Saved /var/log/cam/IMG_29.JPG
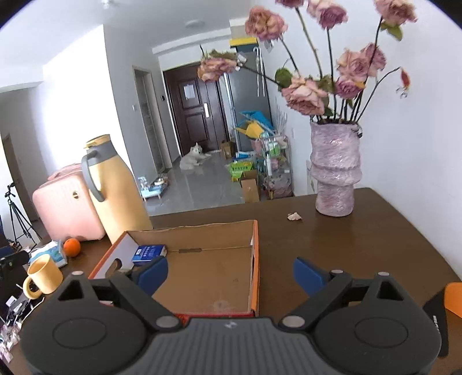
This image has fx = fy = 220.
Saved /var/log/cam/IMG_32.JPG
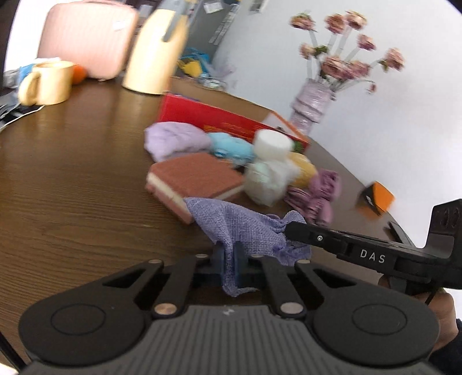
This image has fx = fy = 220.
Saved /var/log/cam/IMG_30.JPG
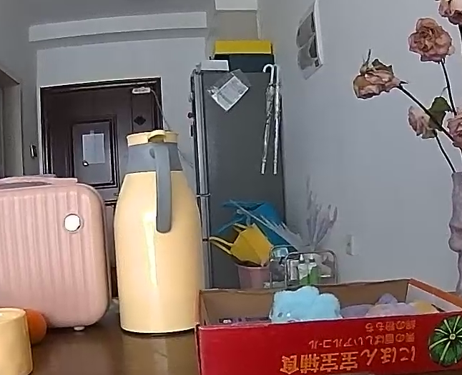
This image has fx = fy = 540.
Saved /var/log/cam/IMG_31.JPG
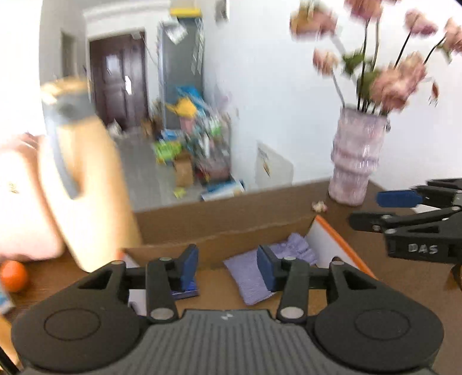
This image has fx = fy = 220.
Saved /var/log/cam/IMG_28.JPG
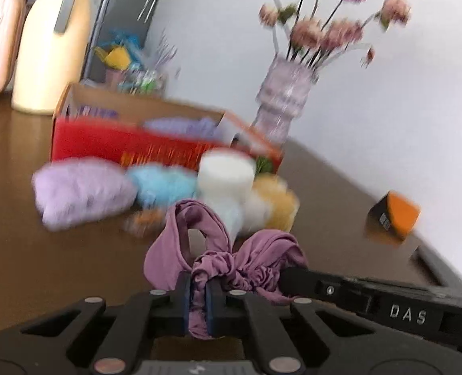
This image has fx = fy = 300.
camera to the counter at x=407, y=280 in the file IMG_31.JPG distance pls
0.29 m
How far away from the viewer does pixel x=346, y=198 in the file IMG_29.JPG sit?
0.49 m
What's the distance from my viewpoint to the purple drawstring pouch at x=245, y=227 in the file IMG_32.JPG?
0.16 m
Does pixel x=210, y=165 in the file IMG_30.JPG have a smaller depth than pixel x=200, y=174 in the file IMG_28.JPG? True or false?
False
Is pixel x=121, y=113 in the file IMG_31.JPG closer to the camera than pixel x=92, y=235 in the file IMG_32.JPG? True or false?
False
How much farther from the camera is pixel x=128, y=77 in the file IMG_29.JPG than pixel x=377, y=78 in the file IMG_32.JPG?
1.92 m
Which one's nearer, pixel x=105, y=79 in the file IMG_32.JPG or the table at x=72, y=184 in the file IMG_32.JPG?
The table at x=72, y=184 in the file IMG_32.JPG
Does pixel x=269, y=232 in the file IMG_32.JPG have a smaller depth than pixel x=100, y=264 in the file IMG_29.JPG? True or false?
True
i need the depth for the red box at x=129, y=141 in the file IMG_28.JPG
0.34 m
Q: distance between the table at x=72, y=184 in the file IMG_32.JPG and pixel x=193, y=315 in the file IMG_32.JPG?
0.21 m
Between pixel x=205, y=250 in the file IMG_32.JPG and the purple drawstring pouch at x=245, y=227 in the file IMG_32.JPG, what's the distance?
0.06 m
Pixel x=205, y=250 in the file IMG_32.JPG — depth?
0.20 m
